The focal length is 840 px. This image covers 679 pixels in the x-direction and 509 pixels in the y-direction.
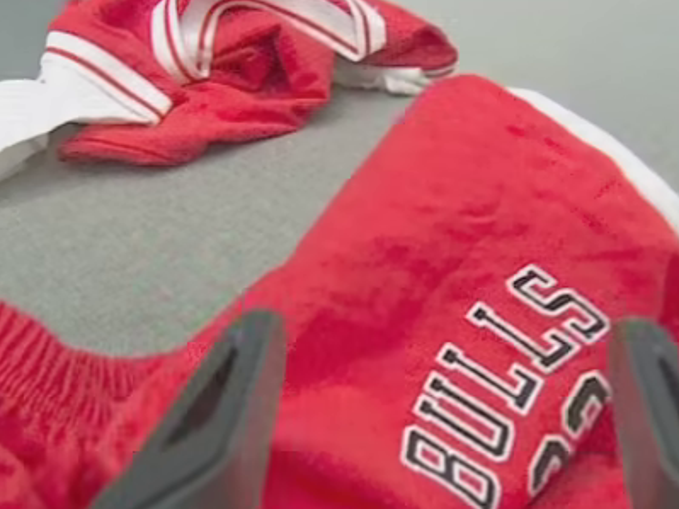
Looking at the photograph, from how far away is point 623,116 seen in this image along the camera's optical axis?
2.476 ft

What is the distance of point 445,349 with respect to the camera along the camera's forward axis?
187 mm

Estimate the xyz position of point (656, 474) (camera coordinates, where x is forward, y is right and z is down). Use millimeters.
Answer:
(80, 32, 22)

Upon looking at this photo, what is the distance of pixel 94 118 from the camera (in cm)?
43.0

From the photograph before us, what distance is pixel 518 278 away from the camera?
0.191m

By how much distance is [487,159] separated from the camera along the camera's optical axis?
199 mm

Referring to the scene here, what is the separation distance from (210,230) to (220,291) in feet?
0.164

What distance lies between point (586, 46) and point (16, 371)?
692 mm

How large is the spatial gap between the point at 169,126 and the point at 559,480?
312mm

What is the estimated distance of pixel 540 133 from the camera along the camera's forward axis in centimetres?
20.4

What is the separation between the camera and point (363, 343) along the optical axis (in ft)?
0.612

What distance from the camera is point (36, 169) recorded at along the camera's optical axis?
1.496 feet

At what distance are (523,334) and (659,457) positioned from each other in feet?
0.350

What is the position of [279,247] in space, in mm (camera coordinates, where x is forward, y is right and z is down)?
(348, -24, -3)

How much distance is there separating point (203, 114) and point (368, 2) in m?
0.124

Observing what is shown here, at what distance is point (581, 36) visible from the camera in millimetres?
762

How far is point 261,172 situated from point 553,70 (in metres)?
0.482

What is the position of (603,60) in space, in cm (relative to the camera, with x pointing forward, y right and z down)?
(75.1, 24.4, -18.1)
